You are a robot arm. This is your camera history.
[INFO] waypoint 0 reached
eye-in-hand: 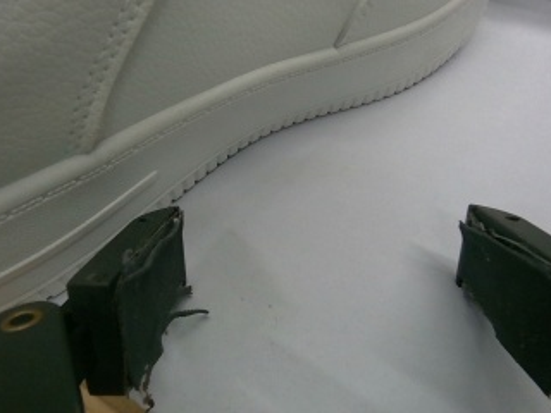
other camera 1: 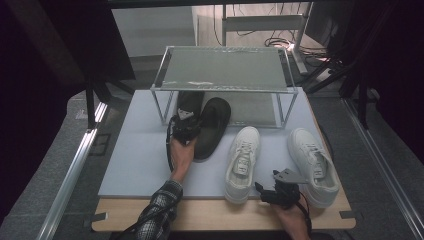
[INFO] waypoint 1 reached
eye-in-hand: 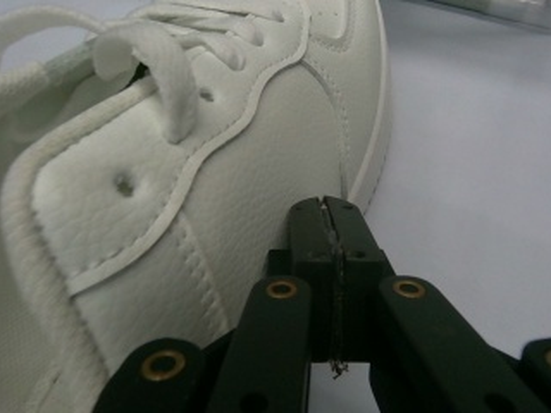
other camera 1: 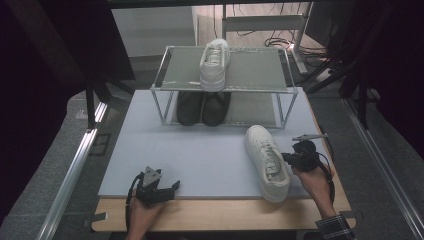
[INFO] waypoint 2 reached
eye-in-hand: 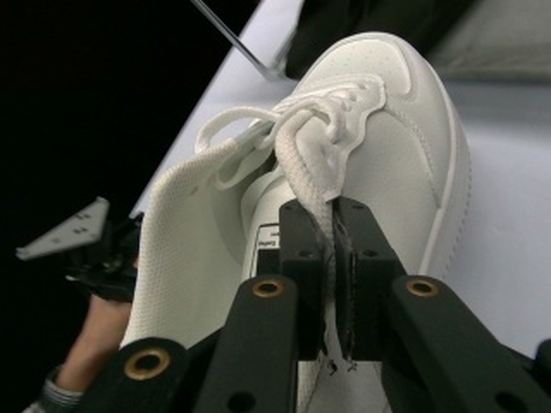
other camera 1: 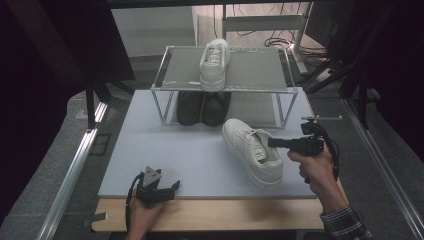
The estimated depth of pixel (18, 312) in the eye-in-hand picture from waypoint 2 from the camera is 115 cm.
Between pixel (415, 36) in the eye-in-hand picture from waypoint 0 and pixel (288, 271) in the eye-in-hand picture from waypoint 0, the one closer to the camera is pixel (288, 271) in the eye-in-hand picture from waypoint 0.
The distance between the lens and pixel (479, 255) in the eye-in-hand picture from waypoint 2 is 23 cm.
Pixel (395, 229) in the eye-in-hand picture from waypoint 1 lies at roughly 15 cm from the camera.
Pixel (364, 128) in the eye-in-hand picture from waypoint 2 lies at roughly 16 cm from the camera.
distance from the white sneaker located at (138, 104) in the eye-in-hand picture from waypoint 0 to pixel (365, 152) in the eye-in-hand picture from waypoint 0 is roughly 8 cm
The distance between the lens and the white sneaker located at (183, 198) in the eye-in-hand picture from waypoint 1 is 8 cm.
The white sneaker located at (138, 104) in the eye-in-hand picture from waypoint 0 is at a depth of 9 cm.
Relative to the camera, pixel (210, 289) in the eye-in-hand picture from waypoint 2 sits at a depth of 16 cm.
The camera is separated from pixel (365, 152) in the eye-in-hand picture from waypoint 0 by 14 cm.
